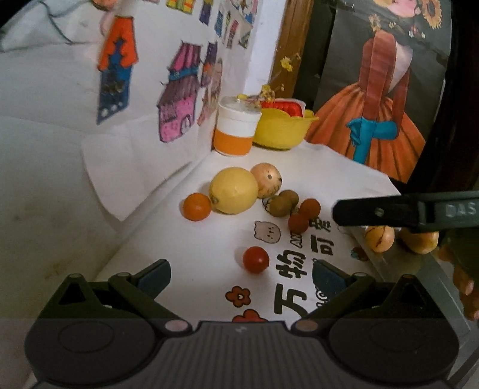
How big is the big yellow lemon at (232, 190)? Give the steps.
Actual size: about 6.1 cm
Edge pixels: (208, 189), (258, 192)
Apparent size = sqrt((258 - 208)^2 + (192 - 189)^2) = 50 px
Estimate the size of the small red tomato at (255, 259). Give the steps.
Actual size: about 2.6 cm
Edge pixels: (255, 246), (255, 274)
Apparent size = 274 - 246 = 28 px
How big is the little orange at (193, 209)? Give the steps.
Actual size: about 3.5 cm
Edge pixels: (185, 218), (208, 197)
Apparent size = sqrt((208 - 185)^2 + (218 - 197)^2) = 31 px
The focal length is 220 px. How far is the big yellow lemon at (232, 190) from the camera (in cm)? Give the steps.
Distance = focal length * actual size / apparent size = 220 * 6.1 / 50 = 26.8 cm
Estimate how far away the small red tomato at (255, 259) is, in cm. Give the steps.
Distance = focal length * actual size / apparent size = 220 * 2.6 / 28 = 20.4 cm
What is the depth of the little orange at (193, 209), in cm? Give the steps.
Distance = focal length * actual size / apparent size = 220 * 3.5 / 31 = 24.8 cm
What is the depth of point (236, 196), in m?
0.25
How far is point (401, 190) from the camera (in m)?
0.92
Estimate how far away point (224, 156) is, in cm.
42.8
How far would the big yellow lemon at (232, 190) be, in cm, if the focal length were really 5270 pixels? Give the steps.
Distance = focal length * actual size / apparent size = 5270 * 6.1 / 50 = 642.9 cm
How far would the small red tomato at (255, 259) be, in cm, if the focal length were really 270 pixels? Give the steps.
Distance = focal length * actual size / apparent size = 270 * 2.6 / 28 = 25.1 cm
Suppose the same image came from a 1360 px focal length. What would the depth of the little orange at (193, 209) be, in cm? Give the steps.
Distance = focal length * actual size / apparent size = 1360 * 3.5 / 31 = 153.5 cm
